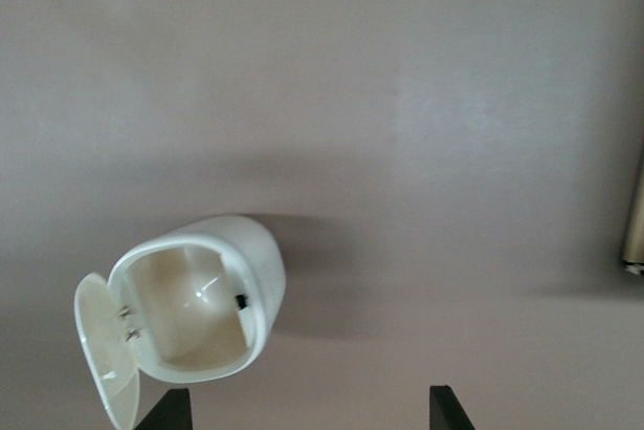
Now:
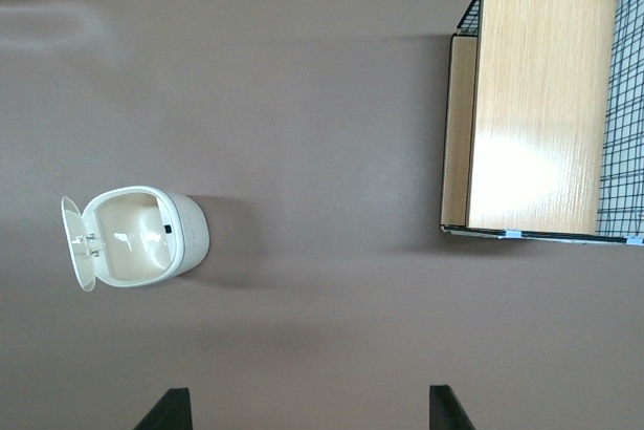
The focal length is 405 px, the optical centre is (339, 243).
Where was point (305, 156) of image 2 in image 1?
[425, 157]
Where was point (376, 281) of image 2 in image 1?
[515, 331]
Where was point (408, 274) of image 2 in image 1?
[562, 323]
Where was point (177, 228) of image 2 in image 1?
[254, 296]
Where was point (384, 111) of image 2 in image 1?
[555, 86]
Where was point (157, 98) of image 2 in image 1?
[198, 66]
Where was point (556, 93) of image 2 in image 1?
out of view
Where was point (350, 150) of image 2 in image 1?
[495, 148]
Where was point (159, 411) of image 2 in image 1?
on the gripper
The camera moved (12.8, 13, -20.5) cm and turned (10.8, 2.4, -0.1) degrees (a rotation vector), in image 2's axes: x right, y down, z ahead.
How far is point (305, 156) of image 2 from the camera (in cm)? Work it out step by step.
Match in image 1: (425, 157)
Lens distortion: small
Without the rotation = (425, 157) rotated by (-10.8, -2.4, 0.1) degrees = (406, 235)
Parallax in x = 406 - 305 = 101 px
Pixels from centre = 406 - 339 = 67 px
Depth = (focal length · move right - pixels from centre · move ahead) / parallax = (405 · 12.8 - 67 · (-20.5)) / 101 = (5184 - (-1373.5)) / 101 = 6557.5 / 101 = 64.9 cm
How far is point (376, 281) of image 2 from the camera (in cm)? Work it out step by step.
Match in image 1: (515, 331)
Lens distortion: small
Without the rotation = (515, 331) rotated by (-10.8, -2.4, 0.1) degrees = (505, 413)
Parallax in y = 413 - 281 = 132 px
Pixels from centre = 413 - 243 = 170 px
Depth = (focal length · move down - pixels from centre · move ahead) / parallax = (405 · 13 - 170 · (-20.5)) / 132 = (5265 - (-3485)) / 132 = 8750 / 132 = 66.3 cm
